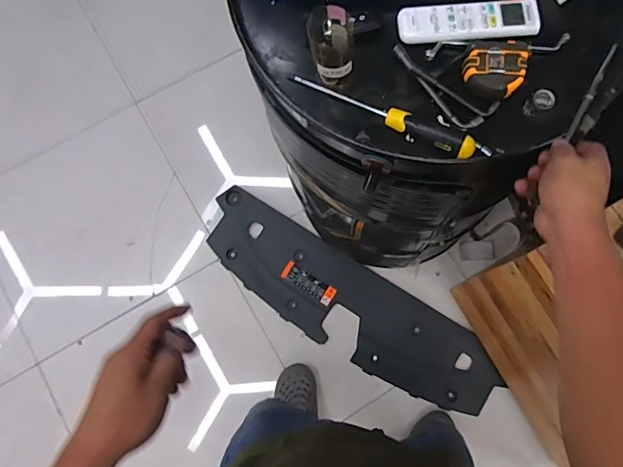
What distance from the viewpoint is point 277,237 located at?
144.7 cm

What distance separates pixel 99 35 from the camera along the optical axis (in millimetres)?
1871

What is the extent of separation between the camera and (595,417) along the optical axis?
0.314 meters

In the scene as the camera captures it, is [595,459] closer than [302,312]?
Yes

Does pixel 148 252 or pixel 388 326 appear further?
pixel 148 252

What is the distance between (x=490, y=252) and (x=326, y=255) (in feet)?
1.639

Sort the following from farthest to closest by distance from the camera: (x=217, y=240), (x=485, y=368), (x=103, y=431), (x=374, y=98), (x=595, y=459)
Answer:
(x=217, y=240), (x=485, y=368), (x=374, y=98), (x=103, y=431), (x=595, y=459)

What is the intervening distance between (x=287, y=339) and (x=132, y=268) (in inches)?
21.91

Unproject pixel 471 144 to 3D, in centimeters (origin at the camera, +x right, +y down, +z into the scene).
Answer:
(19.1, -10.5, 53.1)

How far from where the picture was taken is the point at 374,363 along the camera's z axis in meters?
1.359

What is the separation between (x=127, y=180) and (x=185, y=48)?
2.378 ft

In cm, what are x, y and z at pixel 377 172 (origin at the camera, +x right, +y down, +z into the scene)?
(8.7, -7.8, 58.9)

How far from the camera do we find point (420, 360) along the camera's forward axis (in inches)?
53.03

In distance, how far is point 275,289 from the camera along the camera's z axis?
1422 mm

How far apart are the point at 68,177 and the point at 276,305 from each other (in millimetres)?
823

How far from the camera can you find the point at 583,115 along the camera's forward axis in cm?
48.5

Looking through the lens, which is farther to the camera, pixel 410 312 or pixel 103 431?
pixel 410 312

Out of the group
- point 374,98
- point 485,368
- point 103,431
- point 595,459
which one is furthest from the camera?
point 485,368

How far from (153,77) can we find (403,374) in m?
1.530

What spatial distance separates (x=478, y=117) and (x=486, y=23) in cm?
12.6

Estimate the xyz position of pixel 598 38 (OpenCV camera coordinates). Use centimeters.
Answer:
(42.5, -28.9, 64.0)

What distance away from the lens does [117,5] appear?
1875 mm

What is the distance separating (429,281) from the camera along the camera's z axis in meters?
1.376
